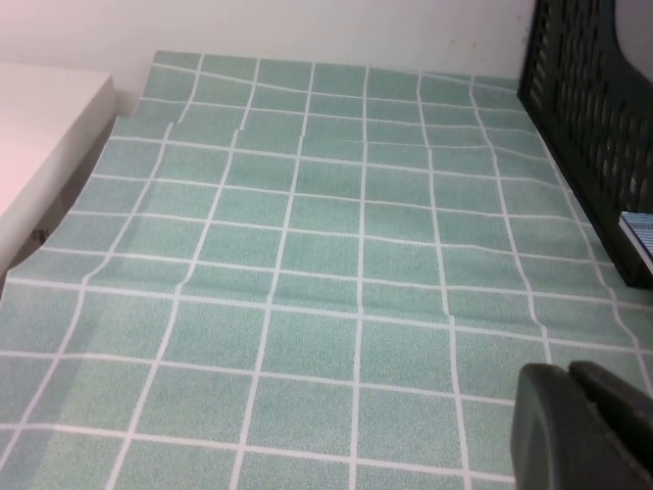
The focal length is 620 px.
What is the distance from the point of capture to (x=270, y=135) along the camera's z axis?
480 millimetres

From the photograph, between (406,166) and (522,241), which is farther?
(406,166)

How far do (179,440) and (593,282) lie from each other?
25.0 cm

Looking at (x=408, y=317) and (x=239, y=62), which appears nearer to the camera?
(x=408, y=317)

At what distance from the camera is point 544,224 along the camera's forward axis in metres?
0.41

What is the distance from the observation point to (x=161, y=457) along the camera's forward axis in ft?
0.86

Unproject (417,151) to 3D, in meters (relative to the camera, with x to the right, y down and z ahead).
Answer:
(0.068, -0.075, 0.469)

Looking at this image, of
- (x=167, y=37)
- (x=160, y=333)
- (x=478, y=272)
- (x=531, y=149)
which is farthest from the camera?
(x=167, y=37)

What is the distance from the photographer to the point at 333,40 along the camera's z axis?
55.6cm

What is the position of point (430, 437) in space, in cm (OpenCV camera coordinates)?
(4.5, 8.3, 27.8)

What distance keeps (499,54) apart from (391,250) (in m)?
0.28

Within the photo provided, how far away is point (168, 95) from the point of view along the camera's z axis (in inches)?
20.45

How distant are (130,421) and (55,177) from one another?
23.8 centimetres

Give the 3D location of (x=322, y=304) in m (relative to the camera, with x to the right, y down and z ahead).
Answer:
(-0.003, 0.029, 0.336)

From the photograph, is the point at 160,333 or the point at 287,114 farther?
the point at 287,114

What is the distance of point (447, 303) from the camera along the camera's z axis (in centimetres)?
34.6

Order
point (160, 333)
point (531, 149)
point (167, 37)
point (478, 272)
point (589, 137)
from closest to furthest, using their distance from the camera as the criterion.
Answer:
point (160, 333)
point (478, 272)
point (589, 137)
point (531, 149)
point (167, 37)

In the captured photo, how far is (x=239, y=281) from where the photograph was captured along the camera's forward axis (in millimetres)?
350

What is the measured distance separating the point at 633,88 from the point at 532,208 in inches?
3.75

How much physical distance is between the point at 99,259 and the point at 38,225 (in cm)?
11.0

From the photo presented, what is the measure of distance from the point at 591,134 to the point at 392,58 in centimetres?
20.7

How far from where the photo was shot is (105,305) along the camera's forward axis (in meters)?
0.33

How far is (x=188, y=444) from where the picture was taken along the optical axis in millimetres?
268
